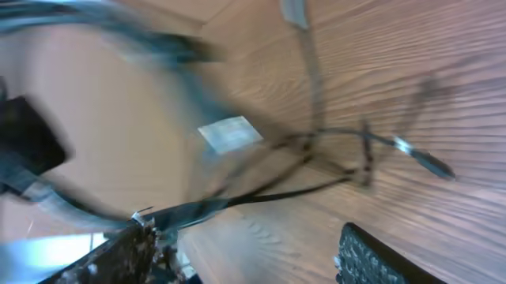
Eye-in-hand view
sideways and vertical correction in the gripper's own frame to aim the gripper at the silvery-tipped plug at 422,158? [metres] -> right: 0.175, then down: 0.054
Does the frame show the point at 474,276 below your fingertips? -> yes
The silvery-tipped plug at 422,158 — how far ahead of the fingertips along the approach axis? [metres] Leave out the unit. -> 0.160
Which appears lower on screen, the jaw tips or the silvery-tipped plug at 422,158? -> the jaw tips
